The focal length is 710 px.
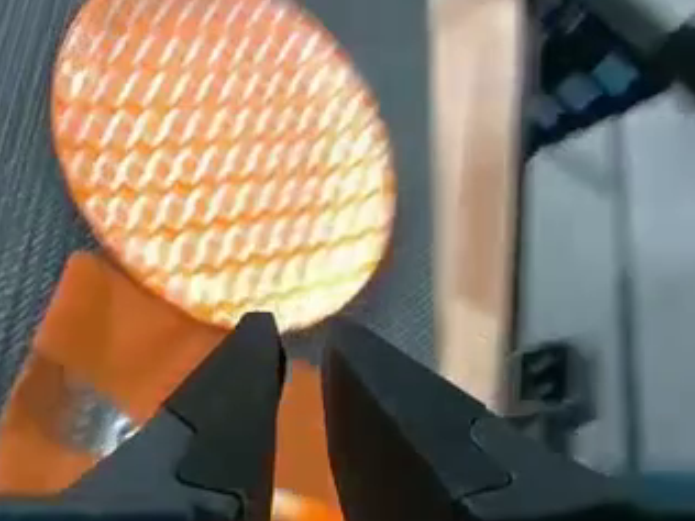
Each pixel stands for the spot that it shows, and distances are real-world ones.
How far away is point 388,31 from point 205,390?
0.488 m

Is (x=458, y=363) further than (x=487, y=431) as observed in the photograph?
Yes

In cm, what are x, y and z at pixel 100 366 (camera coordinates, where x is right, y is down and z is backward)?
(-11.2, 4.8, -31.2)

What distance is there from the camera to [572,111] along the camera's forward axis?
0.852 metres

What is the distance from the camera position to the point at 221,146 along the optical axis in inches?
14.83

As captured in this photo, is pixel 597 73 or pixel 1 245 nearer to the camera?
pixel 1 245

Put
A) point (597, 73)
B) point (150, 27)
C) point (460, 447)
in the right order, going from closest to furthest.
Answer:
point (460, 447) → point (150, 27) → point (597, 73)

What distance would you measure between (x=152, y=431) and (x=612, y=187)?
2.503 metres

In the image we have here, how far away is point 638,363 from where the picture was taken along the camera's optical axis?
2.200 meters

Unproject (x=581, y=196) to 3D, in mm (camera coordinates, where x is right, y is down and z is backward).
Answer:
(690, -196, -2280)

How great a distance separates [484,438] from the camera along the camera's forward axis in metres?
0.071

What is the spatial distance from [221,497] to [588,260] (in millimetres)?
2245

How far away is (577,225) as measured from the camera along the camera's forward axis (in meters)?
2.211

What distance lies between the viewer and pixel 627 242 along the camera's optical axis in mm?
2362

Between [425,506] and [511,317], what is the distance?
47.1cm

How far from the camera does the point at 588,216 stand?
2264 millimetres

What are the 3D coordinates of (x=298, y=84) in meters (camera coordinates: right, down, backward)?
(-0.031, -0.106, -0.424)

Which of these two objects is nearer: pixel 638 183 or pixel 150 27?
pixel 150 27

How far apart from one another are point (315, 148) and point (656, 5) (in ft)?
1.900

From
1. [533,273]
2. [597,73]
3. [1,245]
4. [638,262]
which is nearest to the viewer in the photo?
[1,245]

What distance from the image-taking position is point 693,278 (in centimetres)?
256.3

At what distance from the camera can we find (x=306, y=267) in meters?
0.392

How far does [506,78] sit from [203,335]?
0.387 meters
